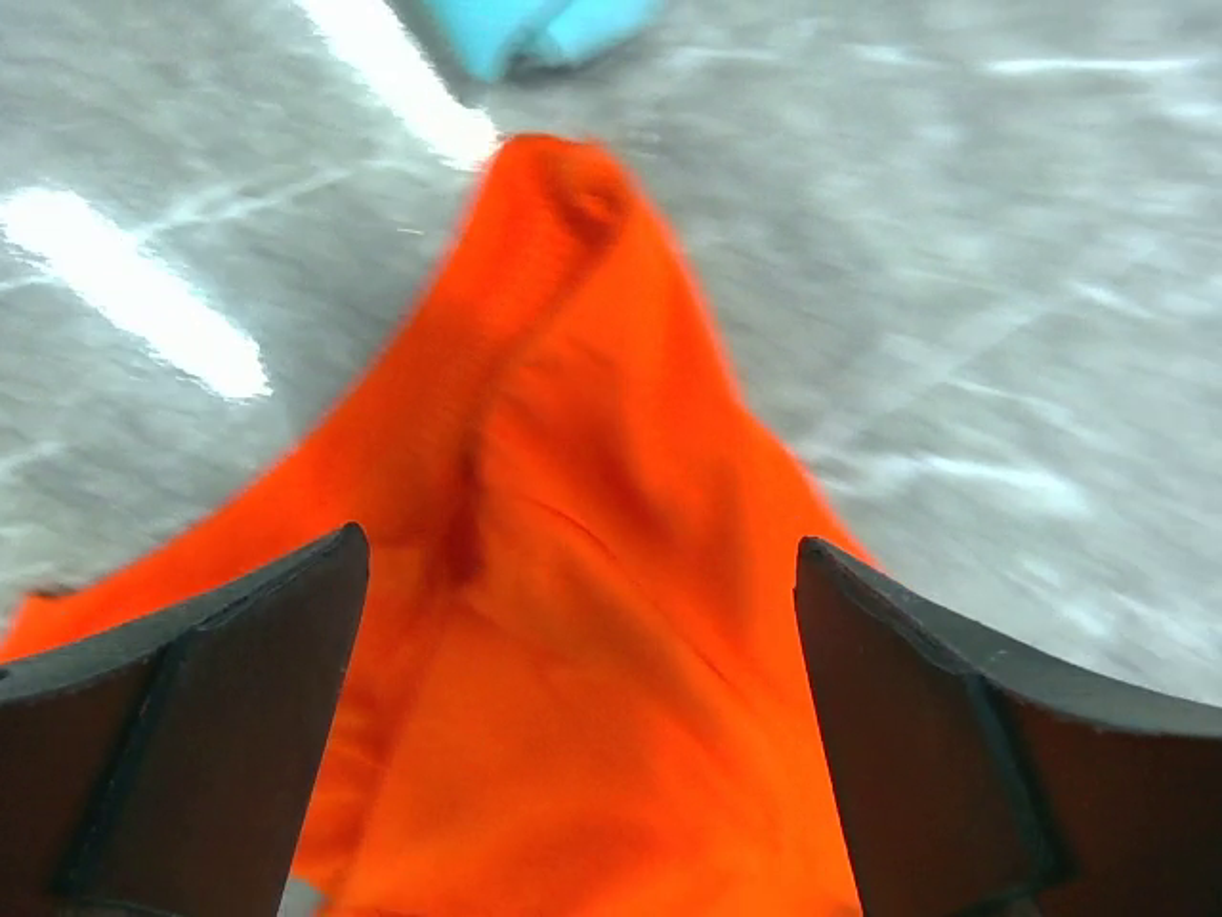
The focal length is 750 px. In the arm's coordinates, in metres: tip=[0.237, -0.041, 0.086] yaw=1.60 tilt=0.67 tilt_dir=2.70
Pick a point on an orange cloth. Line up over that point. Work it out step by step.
Orange cloth: at (579, 730)
Where the gripper would land: (507, 458)
Gap right in the image ≈ 0.019 m
Gap up in the image ≈ -0.093 m
Image right, in the arm's axes = (cos(yaw), sin(yaw)) = (cos(1.60), sin(1.60)) = (-0.029, 1.000)
Image up, in the arm's axes = (-sin(yaw), cos(yaw)) = (-1.000, -0.029)
Move = gap right * image right + gap up * image up = 0.019 * (-0.029, 1.000) + (-0.093) * (-1.000, -0.029) = (0.092, 0.022) m
New position = tip + move = (0.237, -0.041) + (0.092, 0.022) = (0.329, -0.019) m
Distance to move = sqrt(0.092^2 + 0.022^2) = 0.095 m
Lined up before moving (within 0.02 m)? 0.095 >= 0.02, so no
